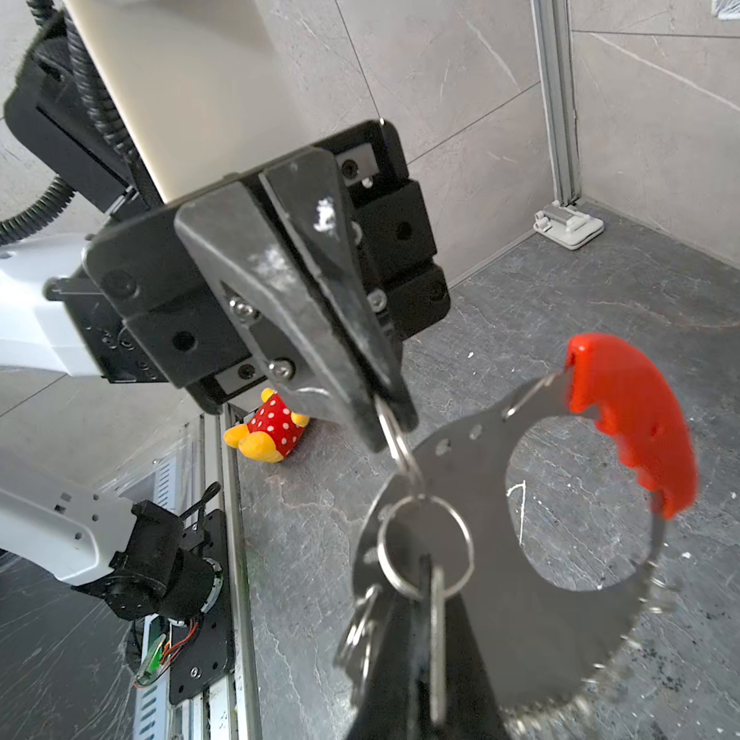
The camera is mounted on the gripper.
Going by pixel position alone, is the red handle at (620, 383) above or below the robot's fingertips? above
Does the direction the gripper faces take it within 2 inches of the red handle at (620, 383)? no
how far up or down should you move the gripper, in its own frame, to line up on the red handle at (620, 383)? 1.3 inches up
